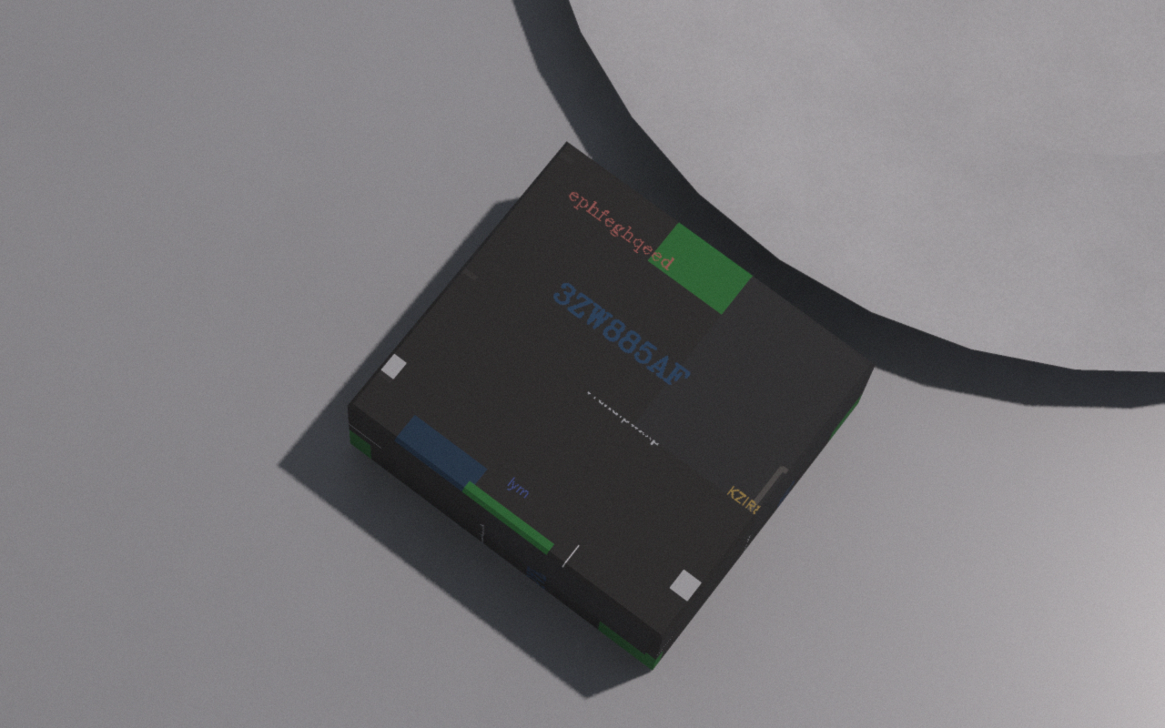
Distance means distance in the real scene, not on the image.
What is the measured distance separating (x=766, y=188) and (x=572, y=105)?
0.159 ft

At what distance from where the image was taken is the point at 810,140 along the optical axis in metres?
0.654

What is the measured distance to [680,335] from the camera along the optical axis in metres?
0.623

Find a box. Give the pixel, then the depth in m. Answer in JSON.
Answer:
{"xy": [608, 403], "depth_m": 0.617}

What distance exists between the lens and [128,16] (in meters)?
0.668

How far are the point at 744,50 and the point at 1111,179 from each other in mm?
82

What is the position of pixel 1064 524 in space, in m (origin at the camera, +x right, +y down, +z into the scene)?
(0.099, 0.033, 0.643)

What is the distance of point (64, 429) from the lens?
2.097 ft

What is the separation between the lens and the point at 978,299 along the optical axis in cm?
64.2

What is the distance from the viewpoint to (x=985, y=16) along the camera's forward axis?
673 millimetres

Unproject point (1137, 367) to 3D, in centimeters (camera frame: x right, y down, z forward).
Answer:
(11.2, 0.1, 63.7)

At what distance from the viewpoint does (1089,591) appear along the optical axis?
639 mm

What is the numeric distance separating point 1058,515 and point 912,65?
0.101m

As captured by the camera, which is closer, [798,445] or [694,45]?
[798,445]

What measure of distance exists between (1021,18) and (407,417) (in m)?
0.164

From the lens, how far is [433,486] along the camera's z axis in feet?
2.045

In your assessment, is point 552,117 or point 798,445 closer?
point 798,445
